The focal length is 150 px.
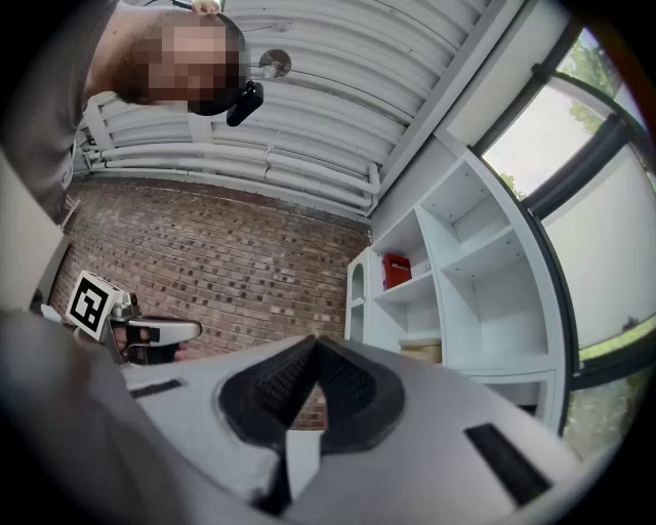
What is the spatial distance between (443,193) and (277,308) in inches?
44.77

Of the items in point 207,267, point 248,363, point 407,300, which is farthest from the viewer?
point 207,267

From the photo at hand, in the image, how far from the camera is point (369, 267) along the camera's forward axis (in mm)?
887

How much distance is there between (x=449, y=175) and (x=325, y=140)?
123.5cm

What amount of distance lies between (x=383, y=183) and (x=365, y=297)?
1.156 metres

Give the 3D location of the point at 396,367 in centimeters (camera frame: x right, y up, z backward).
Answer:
(3.7, -5.4, -6.4)

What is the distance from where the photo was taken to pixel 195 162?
1.012 meters

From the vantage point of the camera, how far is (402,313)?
809 millimetres

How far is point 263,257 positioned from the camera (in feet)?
3.801

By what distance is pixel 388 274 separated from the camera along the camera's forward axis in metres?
0.825

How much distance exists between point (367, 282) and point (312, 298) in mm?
466

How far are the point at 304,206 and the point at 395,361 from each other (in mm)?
1576

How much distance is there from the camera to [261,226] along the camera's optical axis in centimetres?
126.9

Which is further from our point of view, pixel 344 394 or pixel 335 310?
pixel 335 310

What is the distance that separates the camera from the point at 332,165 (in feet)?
4.699

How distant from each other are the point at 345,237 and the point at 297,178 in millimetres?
701

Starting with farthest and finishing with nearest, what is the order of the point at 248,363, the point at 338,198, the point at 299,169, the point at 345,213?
the point at 345,213
the point at 338,198
the point at 299,169
the point at 248,363

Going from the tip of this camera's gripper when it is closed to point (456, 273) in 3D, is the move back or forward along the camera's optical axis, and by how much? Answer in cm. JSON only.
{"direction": "forward", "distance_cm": 33.1}

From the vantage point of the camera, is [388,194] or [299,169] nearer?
[299,169]

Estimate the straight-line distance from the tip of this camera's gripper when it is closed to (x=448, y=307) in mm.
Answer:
496

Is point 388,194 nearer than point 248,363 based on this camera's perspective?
No

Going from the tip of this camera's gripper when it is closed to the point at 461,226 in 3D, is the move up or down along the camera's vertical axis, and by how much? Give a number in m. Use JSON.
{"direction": "up", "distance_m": 0.215}

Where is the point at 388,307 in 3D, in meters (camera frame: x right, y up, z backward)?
(0.372, -0.260, -0.803)

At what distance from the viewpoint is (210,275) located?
3.196 feet

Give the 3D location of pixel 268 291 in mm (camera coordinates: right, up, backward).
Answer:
(-388, -225, -1064)

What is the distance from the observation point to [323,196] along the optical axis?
1.444 metres

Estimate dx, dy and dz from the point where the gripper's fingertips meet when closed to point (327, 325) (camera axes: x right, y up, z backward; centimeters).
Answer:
(4.5, -42.7, -98.2)
